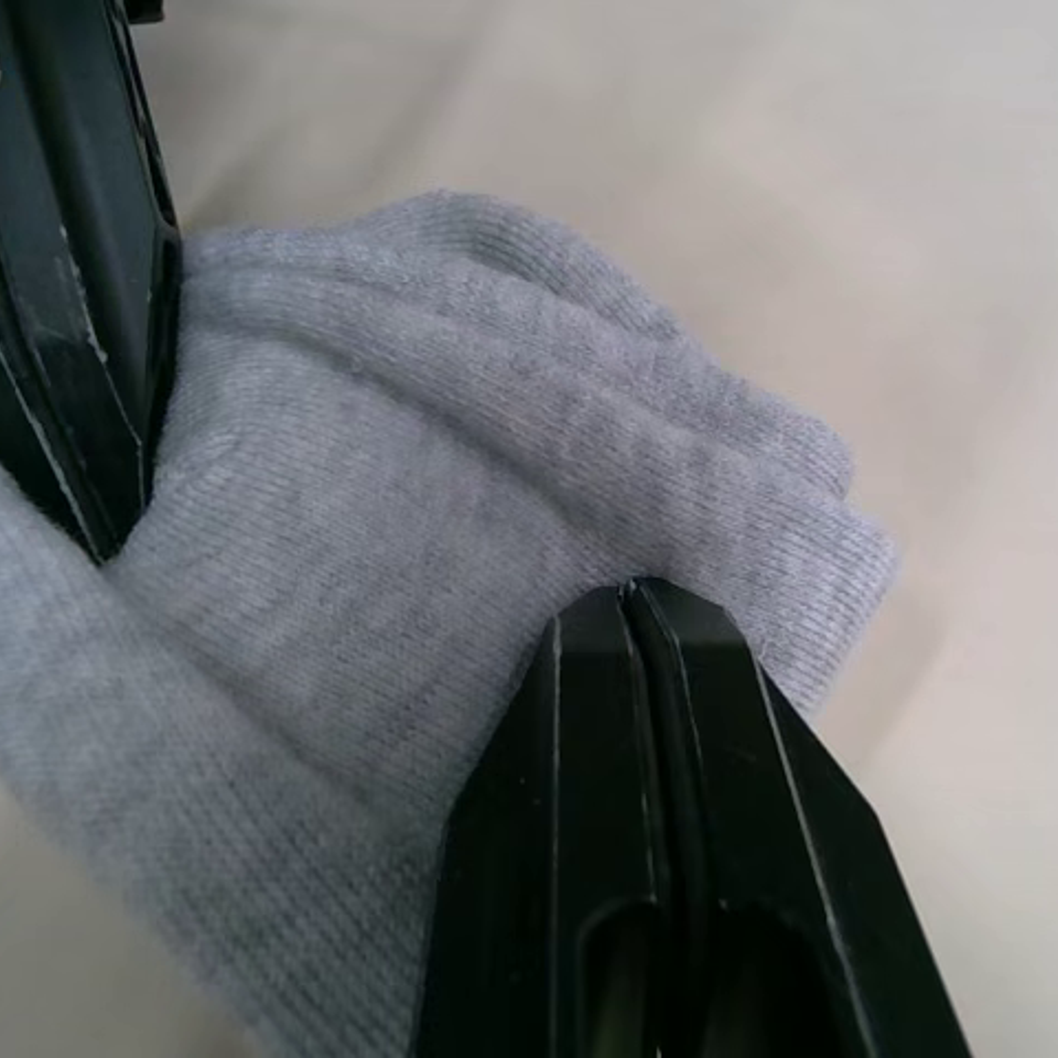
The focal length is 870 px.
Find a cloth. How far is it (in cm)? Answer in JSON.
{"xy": [439, 428], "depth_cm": 9.9}
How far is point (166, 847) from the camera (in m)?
0.068
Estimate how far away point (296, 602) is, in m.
0.088
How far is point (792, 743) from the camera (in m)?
0.066
